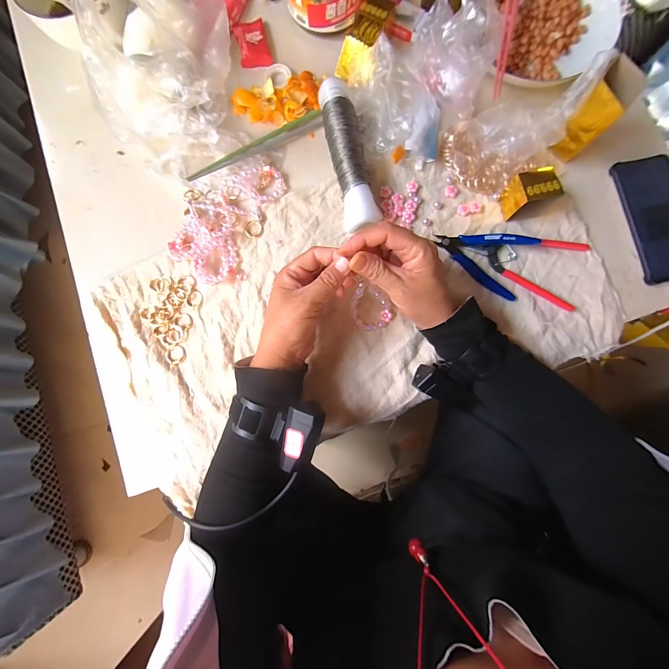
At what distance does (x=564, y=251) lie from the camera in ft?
1.222

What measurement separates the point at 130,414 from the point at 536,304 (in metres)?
0.520

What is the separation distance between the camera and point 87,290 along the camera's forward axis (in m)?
0.375

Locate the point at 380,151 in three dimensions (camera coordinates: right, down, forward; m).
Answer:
(0.058, -0.230, 0.369)

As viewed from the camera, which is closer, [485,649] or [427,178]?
[485,649]

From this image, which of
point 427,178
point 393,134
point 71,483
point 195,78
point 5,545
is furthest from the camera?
point 71,483

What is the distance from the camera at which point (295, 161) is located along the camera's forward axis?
39.7 centimetres

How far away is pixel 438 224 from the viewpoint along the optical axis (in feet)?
1.238

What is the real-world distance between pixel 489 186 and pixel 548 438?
0.311m

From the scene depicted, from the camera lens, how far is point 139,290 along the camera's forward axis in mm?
379

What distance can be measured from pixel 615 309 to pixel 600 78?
0.822ft

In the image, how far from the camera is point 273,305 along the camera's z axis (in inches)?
11.68

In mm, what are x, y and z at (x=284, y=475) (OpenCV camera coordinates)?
(-52, 147, 306)

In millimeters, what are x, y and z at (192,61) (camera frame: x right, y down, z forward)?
(-136, -261, 281)

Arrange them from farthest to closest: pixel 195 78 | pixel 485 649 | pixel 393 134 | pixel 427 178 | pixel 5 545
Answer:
1. pixel 5 545
2. pixel 427 178
3. pixel 393 134
4. pixel 195 78
5. pixel 485 649

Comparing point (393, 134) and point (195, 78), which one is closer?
point (195, 78)

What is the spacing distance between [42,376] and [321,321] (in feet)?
3.171

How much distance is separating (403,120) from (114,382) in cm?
46.5

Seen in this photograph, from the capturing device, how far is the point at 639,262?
1.187 ft

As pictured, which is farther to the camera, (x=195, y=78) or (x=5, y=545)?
(x=5, y=545)

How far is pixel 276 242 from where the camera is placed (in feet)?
1.258

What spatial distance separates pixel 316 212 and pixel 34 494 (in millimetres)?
941

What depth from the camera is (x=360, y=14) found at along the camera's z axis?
0.383m
